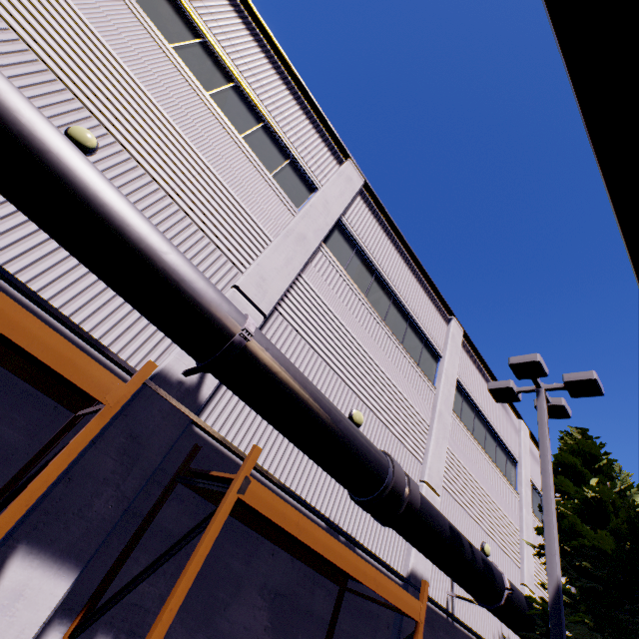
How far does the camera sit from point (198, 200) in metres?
6.76

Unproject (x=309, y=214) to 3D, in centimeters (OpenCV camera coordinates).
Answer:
(-29, -294, 891)

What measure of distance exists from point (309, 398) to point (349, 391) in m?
3.35

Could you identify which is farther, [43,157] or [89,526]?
[89,526]

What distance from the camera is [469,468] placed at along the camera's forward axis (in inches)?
479

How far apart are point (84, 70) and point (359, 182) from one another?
8.00m

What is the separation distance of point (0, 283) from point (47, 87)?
350 centimetres

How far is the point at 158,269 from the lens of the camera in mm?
4207

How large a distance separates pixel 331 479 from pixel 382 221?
9.23m

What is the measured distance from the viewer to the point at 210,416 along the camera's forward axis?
578 cm

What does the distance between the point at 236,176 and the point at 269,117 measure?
9.10ft

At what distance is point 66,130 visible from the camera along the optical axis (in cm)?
522

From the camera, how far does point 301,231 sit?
8.49 metres

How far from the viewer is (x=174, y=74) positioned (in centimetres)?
715

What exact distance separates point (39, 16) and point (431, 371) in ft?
44.1

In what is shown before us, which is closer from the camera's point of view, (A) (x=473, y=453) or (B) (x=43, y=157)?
(B) (x=43, y=157)

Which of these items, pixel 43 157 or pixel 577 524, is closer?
pixel 43 157

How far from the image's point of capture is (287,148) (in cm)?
939

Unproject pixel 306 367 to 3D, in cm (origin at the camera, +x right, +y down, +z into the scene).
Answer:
(-32, 116, 768)

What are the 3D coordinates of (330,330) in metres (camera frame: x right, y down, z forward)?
(0.31, 0.31, 8.64)

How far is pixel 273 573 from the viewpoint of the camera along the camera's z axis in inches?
231

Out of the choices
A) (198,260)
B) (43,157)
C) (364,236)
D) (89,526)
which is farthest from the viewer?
(364,236)

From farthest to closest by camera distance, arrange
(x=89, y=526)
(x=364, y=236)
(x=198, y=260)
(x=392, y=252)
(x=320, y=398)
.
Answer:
(x=392, y=252)
(x=364, y=236)
(x=198, y=260)
(x=320, y=398)
(x=89, y=526)
